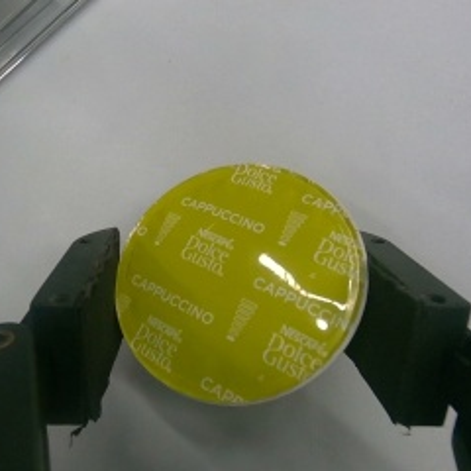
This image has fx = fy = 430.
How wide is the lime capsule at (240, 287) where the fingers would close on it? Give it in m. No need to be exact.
0.05 meters.
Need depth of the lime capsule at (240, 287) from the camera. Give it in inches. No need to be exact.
3 inches.
